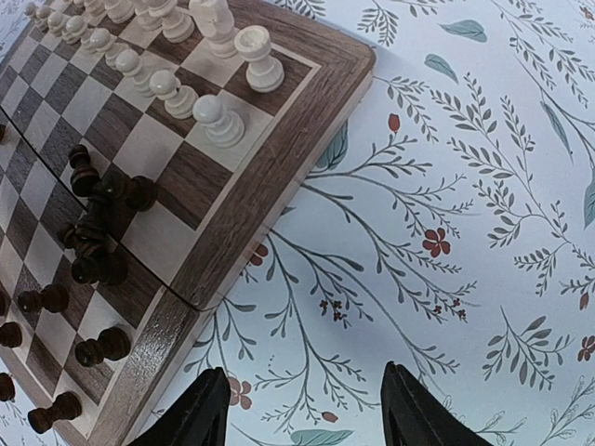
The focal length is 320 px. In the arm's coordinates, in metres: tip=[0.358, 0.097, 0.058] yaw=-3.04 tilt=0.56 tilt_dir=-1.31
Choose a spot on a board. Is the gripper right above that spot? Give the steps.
Board: at (187, 248)
Where the gripper would land: (313, 341)
Offset right in the picture ≈ -0.051 m
Offset up in the picture ≈ 0.045 m
Picture right, in the arm's axes = (cos(yaw), sin(yaw)) = (cos(-3.04), sin(-3.04)) = (-0.995, -0.101)
Picture up, in the arm's axes = (-sin(yaw), cos(yaw)) = (0.101, -0.995)
Move = offset right * picture right + offset up * picture up = -0.051 * (-0.995, -0.101) + 0.045 * (0.101, -0.995) = (0.055, -0.040) m
New position = tip + move = (0.358, 0.097) + (0.055, -0.040) = (0.413, 0.057) m
Length of the move = sqrt(0.055^2 + (-0.040)^2) = 0.068 m
Lined up (within 0.02 m)? 0.068 >= 0.02, so no
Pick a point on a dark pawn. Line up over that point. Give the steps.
Dark pawn: at (112, 346)
Where the gripper would land: (313, 341)
Offset right in the picture ≈ -0.087 m
Offset up in the picture ≈ 0.000 m
Picture right, in the arm's axes = (cos(yaw), sin(yaw)) = (cos(-3.04), sin(-3.04)) = (-0.995, -0.101)
Picture up, in the arm's axes = (-sin(yaw), cos(yaw)) = (0.101, -0.995)
Move = offset right * picture right + offset up * picture up = -0.087 * (-0.995, -0.101) + 0.000 * (0.101, -0.995) = (0.087, 0.009) m
New position = tip + move = (0.358, 0.097) + (0.087, 0.009) = (0.445, 0.106) m
Length of the move = sqrt(0.087^2 + 0.009^2) = 0.087 m
Lined up before moving (within 0.02 m)? 0.087 >= 0.02, so no
